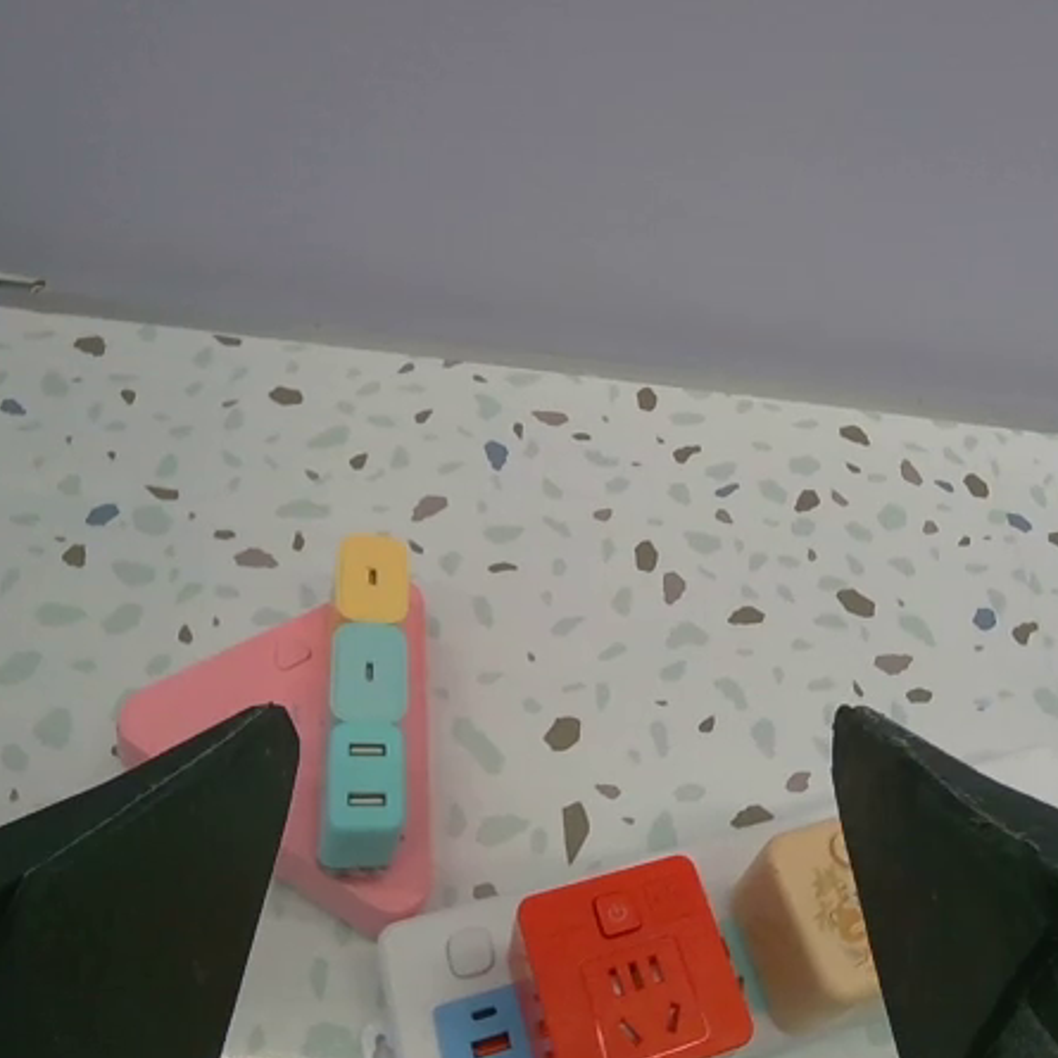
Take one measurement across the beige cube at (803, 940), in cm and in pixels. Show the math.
Physical size: about 5.9 cm
Edge pixels: (778, 835), (824, 1022)
Size in the image = sqrt((824 - 778)^2 + (1022 - 835)^2) = 193 px
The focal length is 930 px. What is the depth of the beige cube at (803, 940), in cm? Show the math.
Distance = focal length * physical size / size in the image = 930 * 5.9 / 193 = 28.4 cm
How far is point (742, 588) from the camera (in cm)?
48.1
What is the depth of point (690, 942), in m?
0.282
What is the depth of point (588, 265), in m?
0.542
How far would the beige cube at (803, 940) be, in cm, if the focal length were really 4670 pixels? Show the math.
Distance = focal length * physical size / size in the image = 4670 * 5.9 / 193 = 142.8 cm
